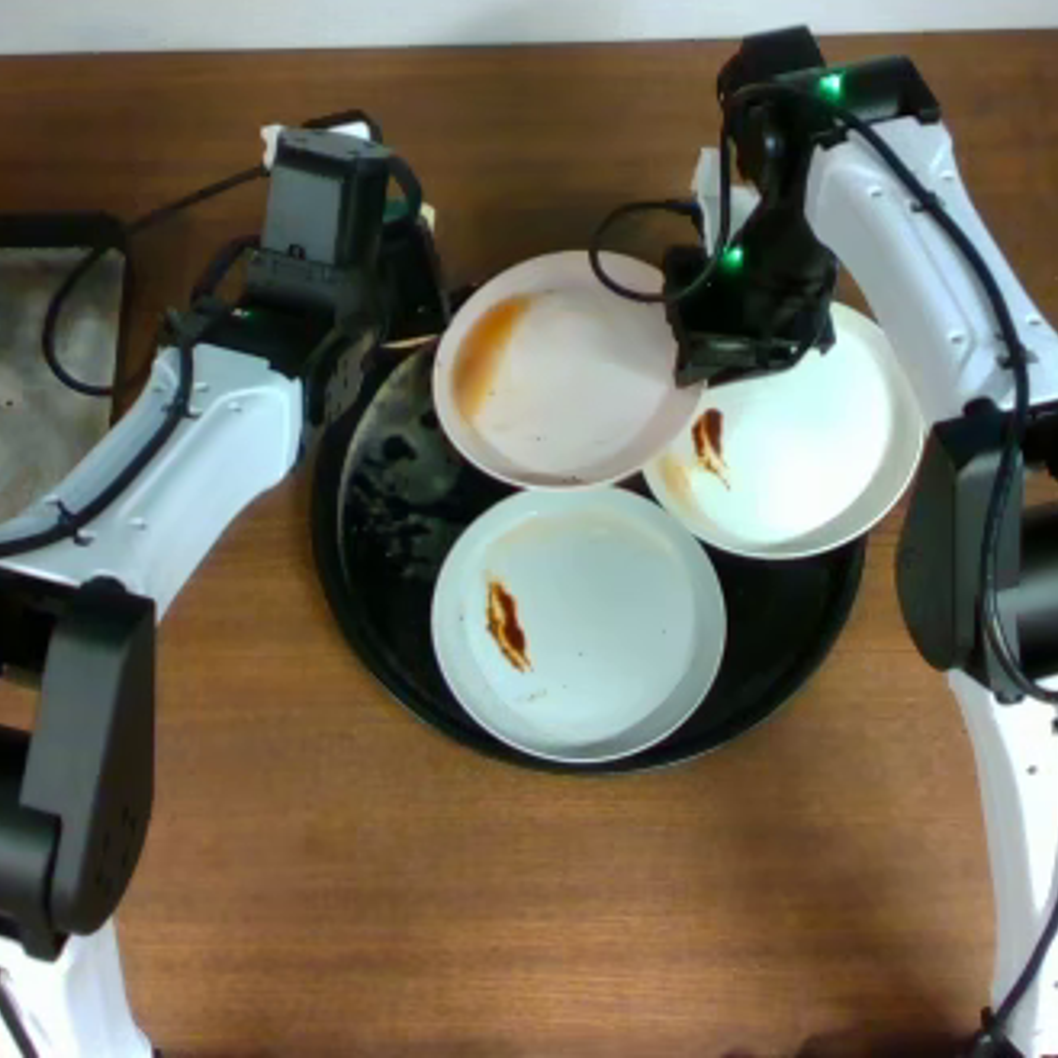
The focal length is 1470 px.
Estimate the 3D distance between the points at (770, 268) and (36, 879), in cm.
51.6
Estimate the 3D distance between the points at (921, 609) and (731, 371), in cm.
29.6
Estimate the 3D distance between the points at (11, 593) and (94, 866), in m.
0.097
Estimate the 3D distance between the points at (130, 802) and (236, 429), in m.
0.161
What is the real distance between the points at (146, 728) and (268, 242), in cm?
27.6
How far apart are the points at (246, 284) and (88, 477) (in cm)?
18.8
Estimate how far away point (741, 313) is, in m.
0.858
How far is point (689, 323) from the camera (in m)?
0.854
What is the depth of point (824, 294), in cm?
89.8
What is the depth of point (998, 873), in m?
0.689
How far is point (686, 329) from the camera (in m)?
0.854
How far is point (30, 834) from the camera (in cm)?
49.0
